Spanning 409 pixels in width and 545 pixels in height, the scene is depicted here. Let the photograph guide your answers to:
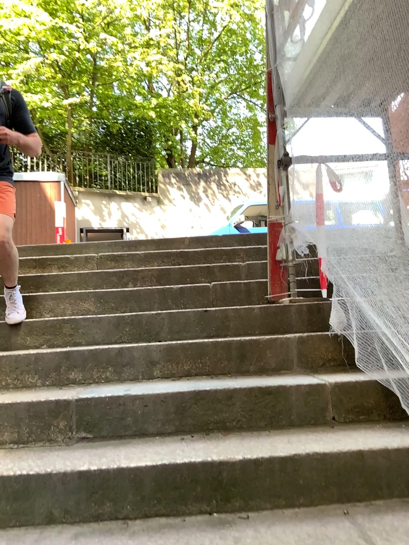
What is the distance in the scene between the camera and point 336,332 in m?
2.18

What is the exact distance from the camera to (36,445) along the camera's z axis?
1.71 m

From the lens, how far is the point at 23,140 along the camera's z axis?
2.58 m

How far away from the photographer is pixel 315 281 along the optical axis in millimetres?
2867

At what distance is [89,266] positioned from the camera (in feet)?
11.1

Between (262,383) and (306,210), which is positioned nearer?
(262,383)

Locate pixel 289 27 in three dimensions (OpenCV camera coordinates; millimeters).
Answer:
(499, -1441, 2701)

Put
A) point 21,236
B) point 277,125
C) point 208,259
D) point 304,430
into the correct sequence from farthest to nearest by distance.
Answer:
point 21,236 → point 208,259 → point 277,125 → point 304,430

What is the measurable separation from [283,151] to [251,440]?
1.84 m

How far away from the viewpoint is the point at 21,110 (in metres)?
2.61

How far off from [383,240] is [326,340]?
2.24 ft

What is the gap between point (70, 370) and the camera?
7.03 feet

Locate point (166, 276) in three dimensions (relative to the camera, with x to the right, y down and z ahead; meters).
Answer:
(-0.27, 0.04, 3.19)

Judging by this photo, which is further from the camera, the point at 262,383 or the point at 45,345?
the point at 45,345

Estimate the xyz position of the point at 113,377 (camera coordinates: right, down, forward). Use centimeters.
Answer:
(-43, 49, 211)

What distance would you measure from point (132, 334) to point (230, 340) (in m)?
0.54

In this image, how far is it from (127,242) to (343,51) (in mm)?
2413

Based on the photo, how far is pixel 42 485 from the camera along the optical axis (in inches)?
56.6

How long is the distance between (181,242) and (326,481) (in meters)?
2.66

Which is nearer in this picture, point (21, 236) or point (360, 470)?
point (360, 470)

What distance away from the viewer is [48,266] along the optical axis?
3.32 metres

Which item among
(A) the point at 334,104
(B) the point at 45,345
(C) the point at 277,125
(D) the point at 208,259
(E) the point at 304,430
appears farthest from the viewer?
(D) the point at 208,259

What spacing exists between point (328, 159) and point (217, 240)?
1795mm
